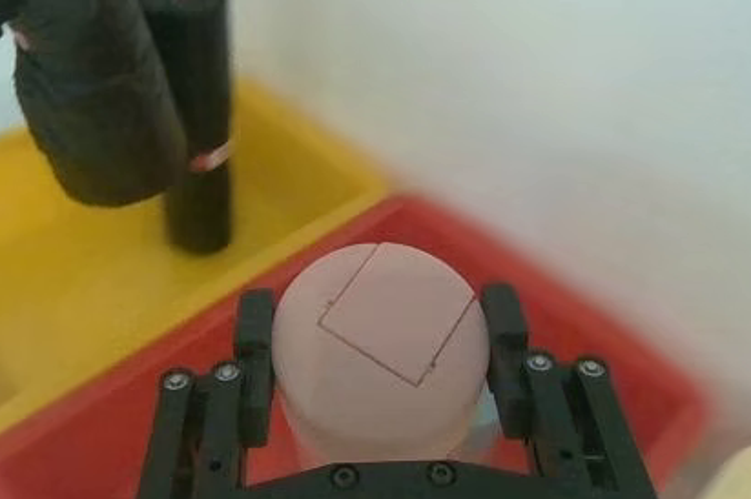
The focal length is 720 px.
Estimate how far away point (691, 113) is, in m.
0.273
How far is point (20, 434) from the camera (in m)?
0.257
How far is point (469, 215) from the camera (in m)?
0.379
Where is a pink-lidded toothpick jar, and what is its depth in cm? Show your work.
Pixel: (381, 330)
Opposite edges: (272, 354), (487, 348)
Size in the image = √((487 - 272)² + (354 - 348)²) = 215 px
True size ≈ 4.5 cm
Depth = focal length × true size / size in the image = 720 × 4.5 / 215 = 15.1 cm
